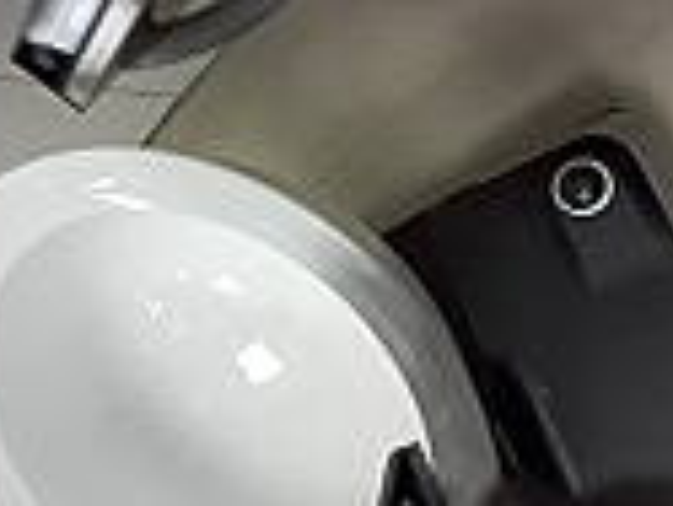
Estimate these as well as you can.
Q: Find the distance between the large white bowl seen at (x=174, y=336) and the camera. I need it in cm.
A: Estimated at 20.0 cm.
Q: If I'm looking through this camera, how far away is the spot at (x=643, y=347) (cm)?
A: It's about 43.2 cm away.
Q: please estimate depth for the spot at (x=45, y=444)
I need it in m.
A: The spot at (x=45, y=444) sits about 0.198 m away.
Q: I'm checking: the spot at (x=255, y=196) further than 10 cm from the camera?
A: yes
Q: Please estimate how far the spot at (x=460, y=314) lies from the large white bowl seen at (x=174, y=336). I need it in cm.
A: Looks like 43.3 cm.
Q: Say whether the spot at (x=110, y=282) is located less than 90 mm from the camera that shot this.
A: no
